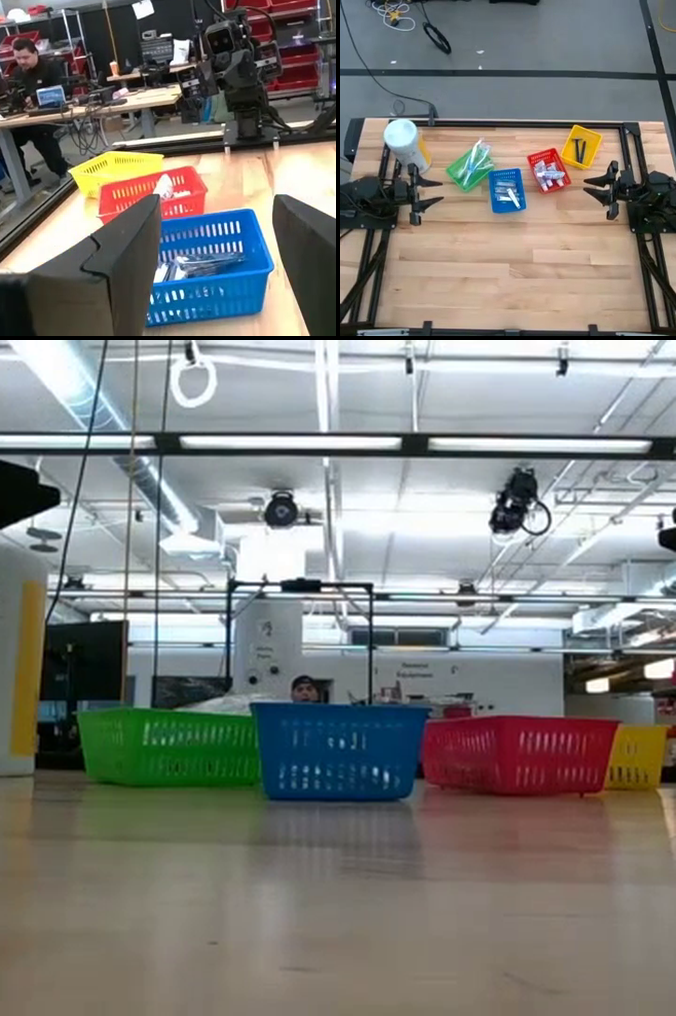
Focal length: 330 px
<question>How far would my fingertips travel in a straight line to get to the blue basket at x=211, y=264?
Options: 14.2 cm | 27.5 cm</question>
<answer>27.5 cm</answer>
